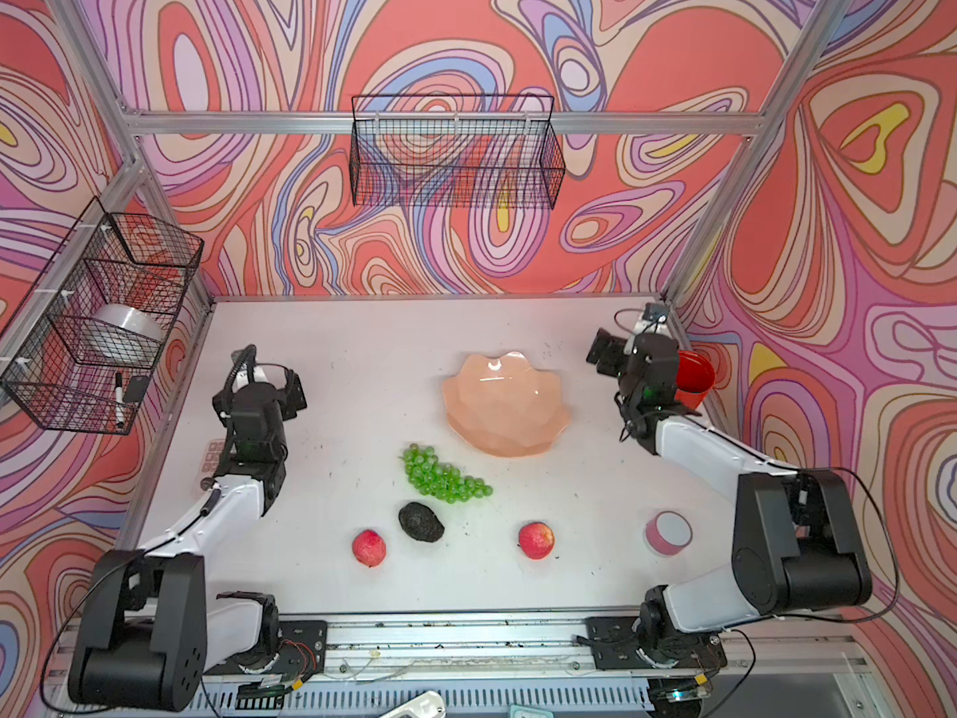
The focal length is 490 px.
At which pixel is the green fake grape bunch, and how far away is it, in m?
(424, 471), 0.878 m
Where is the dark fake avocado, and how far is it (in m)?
(416, 517), 0.828 m
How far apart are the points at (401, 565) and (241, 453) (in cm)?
35.1
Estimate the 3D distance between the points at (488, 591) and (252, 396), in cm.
50.9
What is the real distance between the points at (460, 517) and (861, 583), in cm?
55.7
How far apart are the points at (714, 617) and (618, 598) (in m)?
0.26
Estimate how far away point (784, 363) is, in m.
0.90
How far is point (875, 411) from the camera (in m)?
0.71
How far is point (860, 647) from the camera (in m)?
0.75
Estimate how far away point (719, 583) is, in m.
0.55
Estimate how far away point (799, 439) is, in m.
0.86
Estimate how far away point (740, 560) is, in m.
0.49
